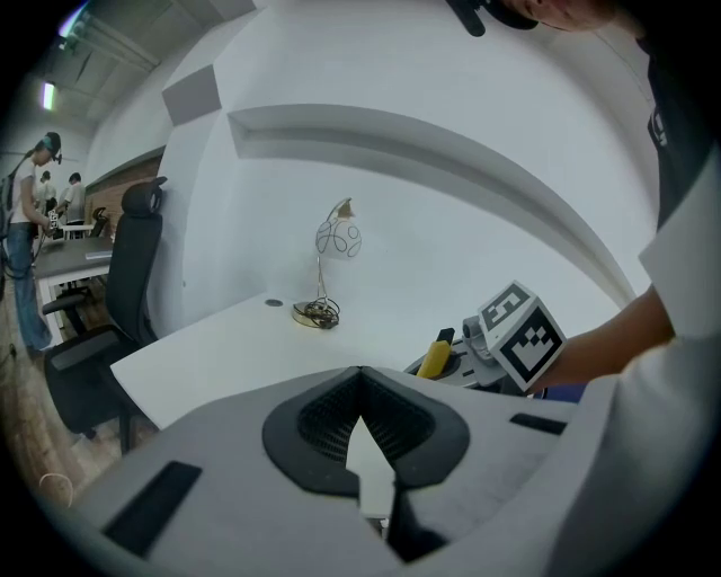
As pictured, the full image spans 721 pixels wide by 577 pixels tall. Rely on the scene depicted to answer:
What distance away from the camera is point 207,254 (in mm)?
621

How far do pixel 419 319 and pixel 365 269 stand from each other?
0.30m

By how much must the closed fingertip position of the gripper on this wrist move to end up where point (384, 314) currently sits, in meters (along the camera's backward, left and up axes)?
(-0.574, -0.098, -0.065)

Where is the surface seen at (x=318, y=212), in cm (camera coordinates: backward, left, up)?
(-61.8, 15.7, 28.6)

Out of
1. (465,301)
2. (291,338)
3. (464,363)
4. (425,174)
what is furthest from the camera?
(465,301)

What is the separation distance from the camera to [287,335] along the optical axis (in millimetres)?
451

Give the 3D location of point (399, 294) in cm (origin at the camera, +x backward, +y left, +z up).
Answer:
(-66.2, -16.1, -3.4)

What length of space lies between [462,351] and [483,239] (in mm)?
612

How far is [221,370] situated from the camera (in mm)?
256

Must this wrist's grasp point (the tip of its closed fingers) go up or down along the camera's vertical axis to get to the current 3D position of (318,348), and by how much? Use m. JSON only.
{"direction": "down", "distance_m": 0.114}

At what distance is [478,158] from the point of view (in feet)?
1.45

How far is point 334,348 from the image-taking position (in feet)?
1.48

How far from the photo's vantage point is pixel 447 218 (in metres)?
0.58

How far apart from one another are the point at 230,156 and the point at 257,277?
1.895 ft

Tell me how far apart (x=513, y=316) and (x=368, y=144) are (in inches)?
28.05

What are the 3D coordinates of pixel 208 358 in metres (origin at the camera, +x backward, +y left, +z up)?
(-0.266, 0.307, -0.150)

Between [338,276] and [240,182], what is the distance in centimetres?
63.5

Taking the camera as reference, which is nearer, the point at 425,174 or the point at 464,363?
the point at 464,363

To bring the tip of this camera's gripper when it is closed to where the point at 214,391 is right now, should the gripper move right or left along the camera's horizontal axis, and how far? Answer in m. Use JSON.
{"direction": "left", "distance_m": 0.251}

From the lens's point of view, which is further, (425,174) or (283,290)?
(283,290)

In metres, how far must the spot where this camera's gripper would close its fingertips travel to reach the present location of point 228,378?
0.31

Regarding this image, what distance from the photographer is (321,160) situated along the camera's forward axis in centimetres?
56.7

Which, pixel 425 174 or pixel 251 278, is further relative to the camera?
pixel 251 278

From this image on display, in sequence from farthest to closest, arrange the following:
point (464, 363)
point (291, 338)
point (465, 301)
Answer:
point (465, 301)
point (291, 338)
point (464, 363)

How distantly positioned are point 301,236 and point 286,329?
1.218ft

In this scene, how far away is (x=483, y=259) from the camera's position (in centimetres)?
59.9

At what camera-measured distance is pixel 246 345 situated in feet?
1.16
